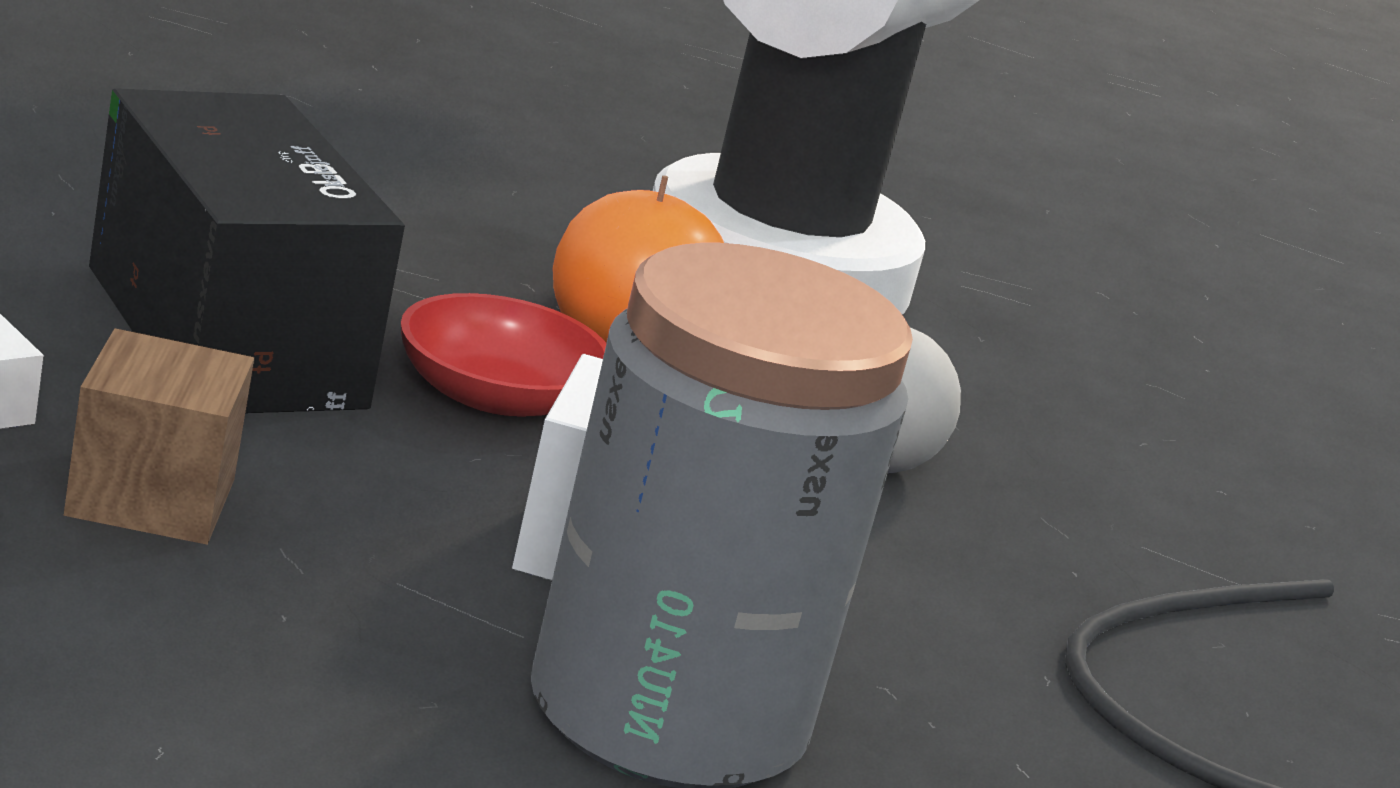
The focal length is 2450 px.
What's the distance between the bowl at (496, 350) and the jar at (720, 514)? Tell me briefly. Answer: Somewhere around 0.29 meters.
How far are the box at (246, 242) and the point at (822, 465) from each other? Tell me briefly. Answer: About 0.26 meters.
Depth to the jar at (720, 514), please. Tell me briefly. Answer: Somewhere near 0.67 meters.
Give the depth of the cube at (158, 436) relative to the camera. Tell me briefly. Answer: 0.76 meters or so.
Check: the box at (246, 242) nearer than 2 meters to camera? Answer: Yes
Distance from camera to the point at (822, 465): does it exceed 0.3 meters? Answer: Yes
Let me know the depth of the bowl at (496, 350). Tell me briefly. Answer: Depth: 0.94 meters.
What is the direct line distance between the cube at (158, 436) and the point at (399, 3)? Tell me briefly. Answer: roughly 0.62 meters
